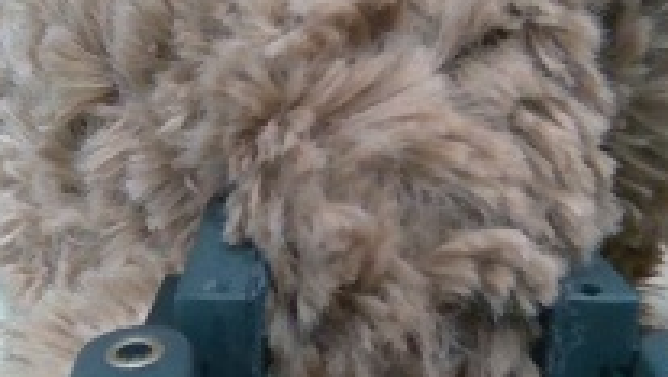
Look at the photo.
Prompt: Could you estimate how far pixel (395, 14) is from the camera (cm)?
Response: About 8.0 cm from the camera.

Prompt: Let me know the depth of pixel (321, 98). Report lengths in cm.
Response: 7.9 cm or so.

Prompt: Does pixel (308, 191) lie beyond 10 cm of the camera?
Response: no

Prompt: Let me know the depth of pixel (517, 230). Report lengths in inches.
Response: Close to 3.0 in.

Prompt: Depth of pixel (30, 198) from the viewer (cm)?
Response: Roughly 11.2 cm from the viewpoint.

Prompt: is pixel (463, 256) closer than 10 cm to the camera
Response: yes

